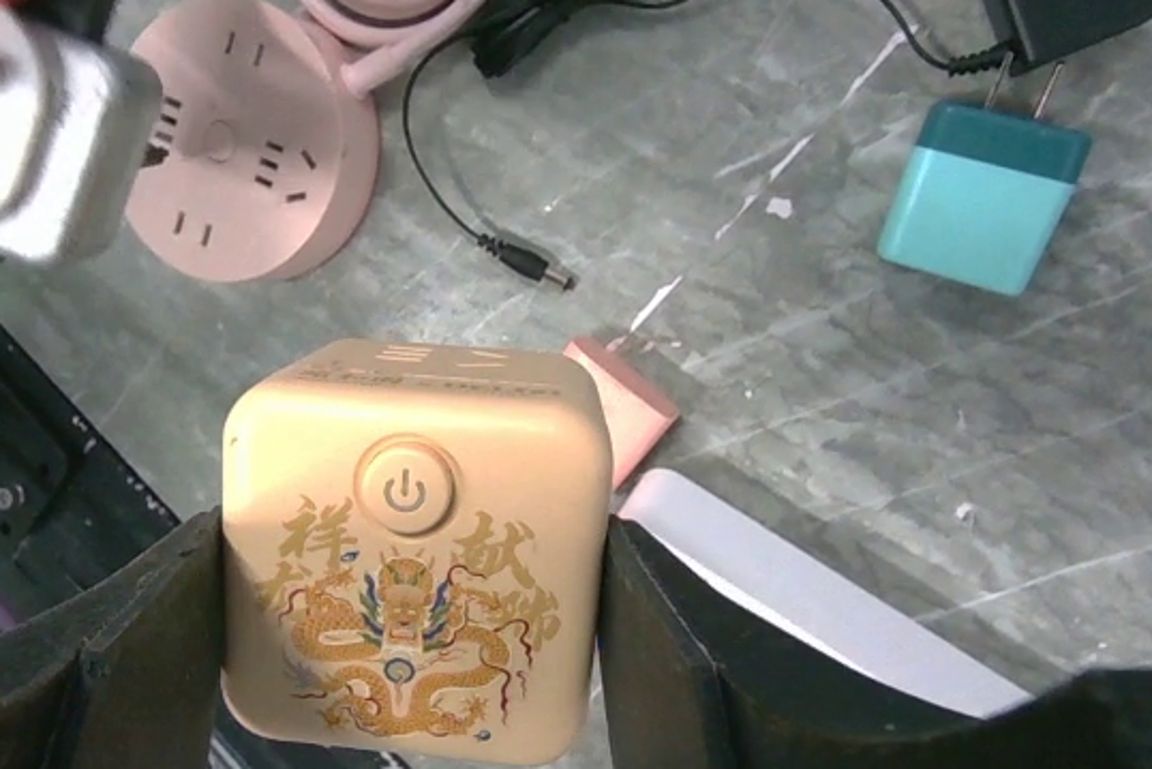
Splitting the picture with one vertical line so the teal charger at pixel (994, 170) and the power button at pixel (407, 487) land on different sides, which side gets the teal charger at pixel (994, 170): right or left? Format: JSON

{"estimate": "right"}

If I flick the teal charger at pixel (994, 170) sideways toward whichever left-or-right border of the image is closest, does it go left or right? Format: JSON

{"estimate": "right"}

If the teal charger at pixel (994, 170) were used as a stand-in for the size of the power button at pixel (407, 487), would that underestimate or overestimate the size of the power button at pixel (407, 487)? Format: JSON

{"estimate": "overestimate"}

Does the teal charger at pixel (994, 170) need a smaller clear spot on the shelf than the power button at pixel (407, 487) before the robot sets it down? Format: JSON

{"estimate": "no"}

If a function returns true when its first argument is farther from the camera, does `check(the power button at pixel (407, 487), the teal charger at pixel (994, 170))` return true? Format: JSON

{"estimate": "no"}

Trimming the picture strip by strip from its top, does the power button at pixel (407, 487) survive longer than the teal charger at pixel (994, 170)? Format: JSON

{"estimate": "yes"}

